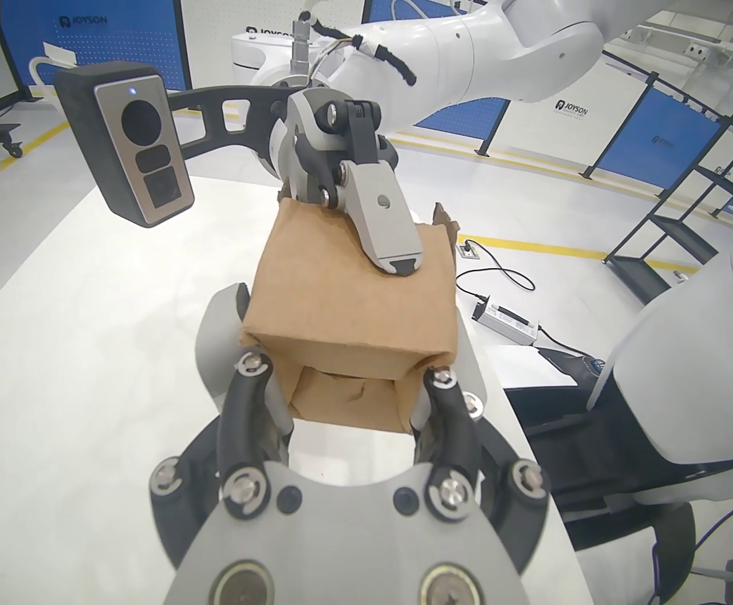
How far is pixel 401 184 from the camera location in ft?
7.064

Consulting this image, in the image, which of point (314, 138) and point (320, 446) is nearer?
point (314, 138)

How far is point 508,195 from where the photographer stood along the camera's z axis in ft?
7.652

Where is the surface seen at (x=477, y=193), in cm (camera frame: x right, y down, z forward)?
(106.2, -95.1, 225.3)

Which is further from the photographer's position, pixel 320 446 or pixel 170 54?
pixel 170 54

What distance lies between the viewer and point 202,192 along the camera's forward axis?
47.5 centimetres

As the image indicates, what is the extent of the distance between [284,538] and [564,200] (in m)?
3.375

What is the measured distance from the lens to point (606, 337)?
1.391 m

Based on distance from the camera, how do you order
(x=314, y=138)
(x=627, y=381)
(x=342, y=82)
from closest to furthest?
(x=314, y=138) < (x=342, y=82) < (x=627, y=381)

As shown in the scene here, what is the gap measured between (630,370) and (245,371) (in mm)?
470

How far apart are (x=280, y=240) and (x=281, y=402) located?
0.207ft

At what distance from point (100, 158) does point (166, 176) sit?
1.03 inches

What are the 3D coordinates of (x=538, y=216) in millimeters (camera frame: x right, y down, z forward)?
(1524, -743, 2164)

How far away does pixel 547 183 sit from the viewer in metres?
2.702

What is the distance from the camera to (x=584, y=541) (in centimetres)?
52.5

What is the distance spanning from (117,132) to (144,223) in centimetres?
4.1

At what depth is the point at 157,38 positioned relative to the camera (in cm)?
198.0

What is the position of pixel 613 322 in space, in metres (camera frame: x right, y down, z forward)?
(1.503, 0.082, 1.483)

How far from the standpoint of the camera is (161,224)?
402mm

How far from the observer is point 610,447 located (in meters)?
0.535

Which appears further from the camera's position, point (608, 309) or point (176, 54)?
point (176, 54)

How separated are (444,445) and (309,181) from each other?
0.417 ft

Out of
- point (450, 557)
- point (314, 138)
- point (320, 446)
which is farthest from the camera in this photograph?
point (320, 446)
